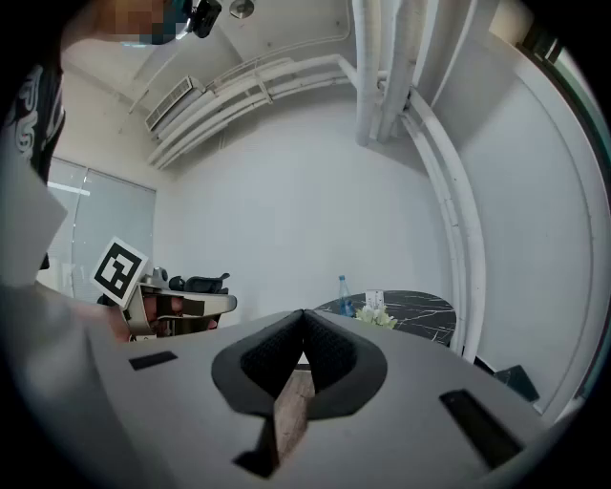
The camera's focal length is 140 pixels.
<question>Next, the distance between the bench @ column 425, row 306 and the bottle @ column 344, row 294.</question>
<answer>42.9 cm.</answer>
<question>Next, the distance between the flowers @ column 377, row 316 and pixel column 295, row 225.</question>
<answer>91.5 cm.</answer>
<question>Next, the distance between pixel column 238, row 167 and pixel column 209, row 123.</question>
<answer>66.8 cm.</answer>
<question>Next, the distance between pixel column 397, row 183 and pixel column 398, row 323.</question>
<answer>103.5 cm.</answer>
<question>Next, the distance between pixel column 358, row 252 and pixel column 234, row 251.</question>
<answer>116.4 cm.</answer>
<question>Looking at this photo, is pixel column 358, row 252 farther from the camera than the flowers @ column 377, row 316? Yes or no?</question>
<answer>Yes.</answer>
